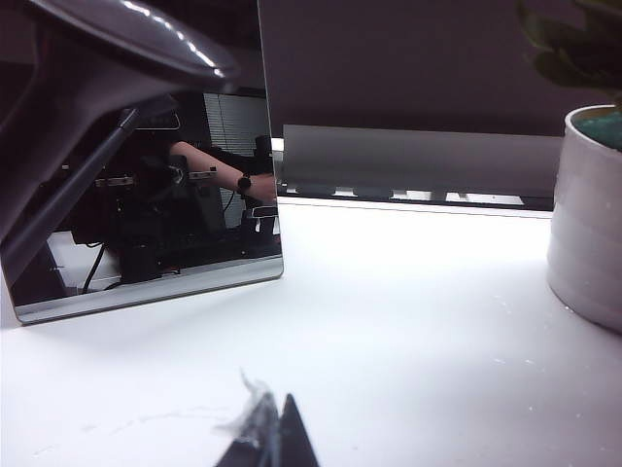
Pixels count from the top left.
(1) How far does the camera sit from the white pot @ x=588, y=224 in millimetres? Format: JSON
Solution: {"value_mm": 306}
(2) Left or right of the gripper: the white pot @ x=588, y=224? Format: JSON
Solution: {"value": "right"}
